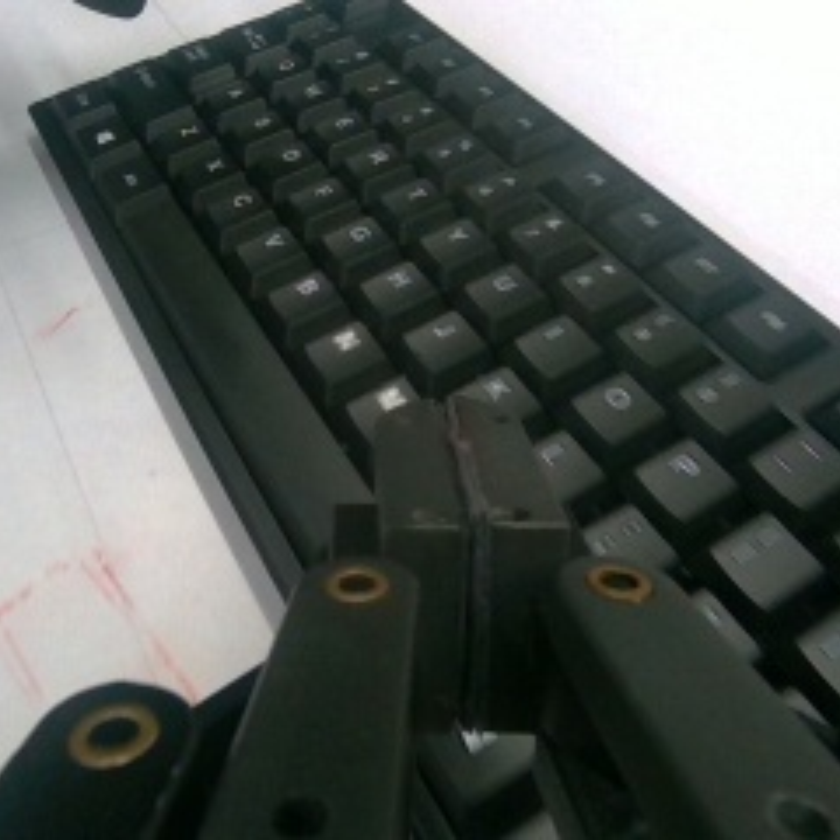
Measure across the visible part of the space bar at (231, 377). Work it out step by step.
True span: about 1.6 cm
Endpoints: (207, 391), (274, 353)
Span in pixels = sqrt((274 - 207)^2 + (391 - 353)^2) = 77 px
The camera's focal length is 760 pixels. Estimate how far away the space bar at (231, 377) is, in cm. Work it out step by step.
Distance from the camera = focal length * true span / span in pixels = 760 * 1.6 / 77 = 15.8 cm
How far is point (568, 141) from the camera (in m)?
0.202
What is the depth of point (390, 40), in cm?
23.5
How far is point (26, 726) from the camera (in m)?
0.139
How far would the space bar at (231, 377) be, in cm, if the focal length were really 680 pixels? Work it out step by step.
Distance from the camera = focal length * true span / span in pixels = 680 * 1.6 / 77 = 14.1 cm
